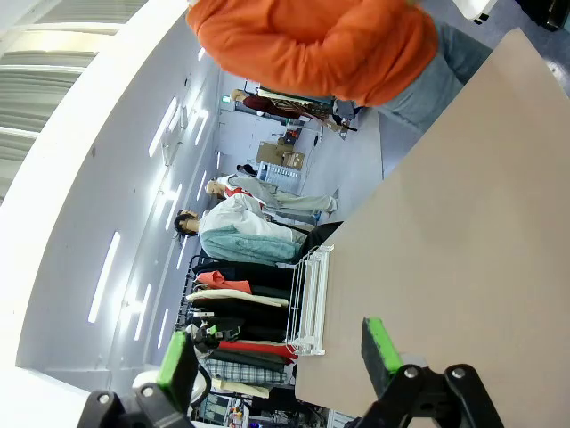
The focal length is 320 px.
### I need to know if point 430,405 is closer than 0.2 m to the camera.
Yes

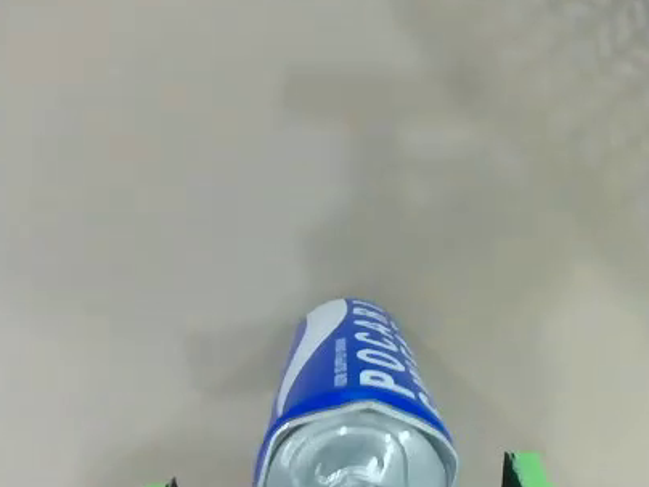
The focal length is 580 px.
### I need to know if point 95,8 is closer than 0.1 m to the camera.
No

